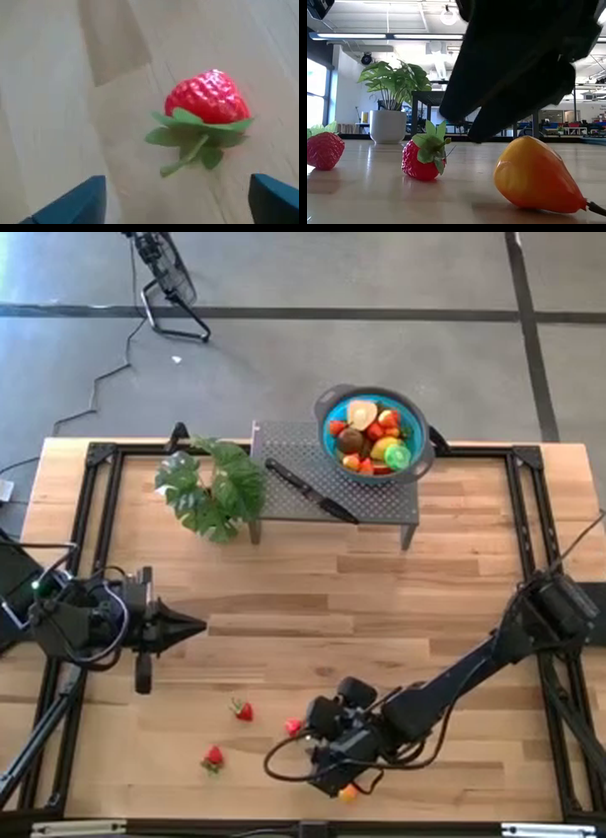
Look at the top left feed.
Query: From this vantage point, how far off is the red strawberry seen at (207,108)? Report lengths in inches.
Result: Roughly 4.7 in from the viewpoint.
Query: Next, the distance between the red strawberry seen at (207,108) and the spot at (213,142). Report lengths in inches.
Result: They're about 0.7 in apart.
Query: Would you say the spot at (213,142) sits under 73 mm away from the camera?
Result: No
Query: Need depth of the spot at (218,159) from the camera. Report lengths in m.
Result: It's about 0.135 m away.
